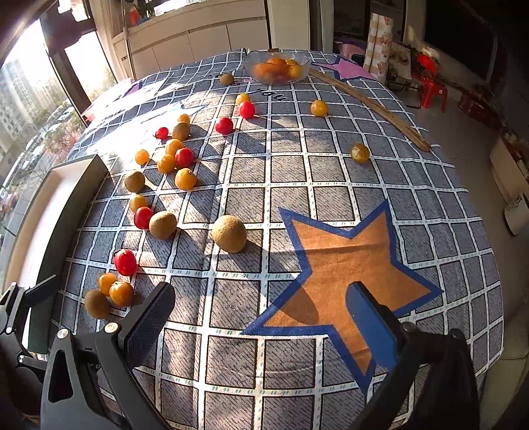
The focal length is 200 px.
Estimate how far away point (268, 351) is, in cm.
11.8
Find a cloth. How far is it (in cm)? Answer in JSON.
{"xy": [208, 375], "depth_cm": 10.9}
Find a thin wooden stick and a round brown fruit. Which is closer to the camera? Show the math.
Thin wooden stick: pixel (397, 121), depth ≈ 21.9 cm
Round brown fruit: pixel (228, 230), depth ≈ 14.3 cm
Comparison: 14.3 < 21.9
Closer: round brown fruit
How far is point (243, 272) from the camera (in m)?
0.149
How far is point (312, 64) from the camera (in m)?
0.367
